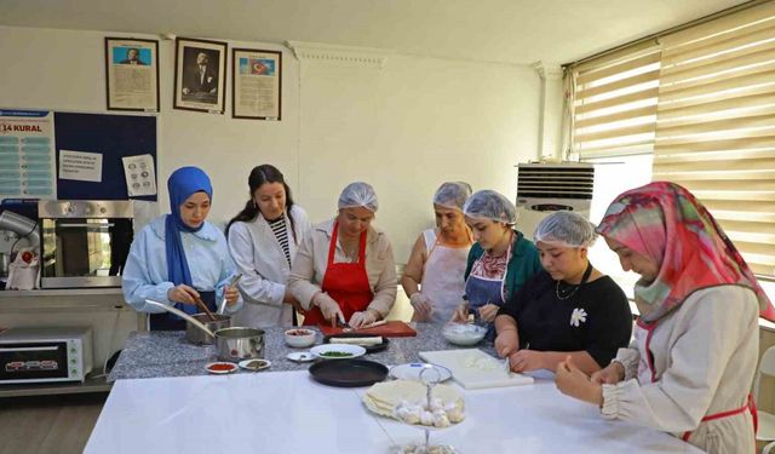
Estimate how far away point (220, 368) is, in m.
1.58
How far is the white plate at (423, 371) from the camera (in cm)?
158.8
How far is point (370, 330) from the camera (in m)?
2.04
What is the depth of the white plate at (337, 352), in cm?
176.5
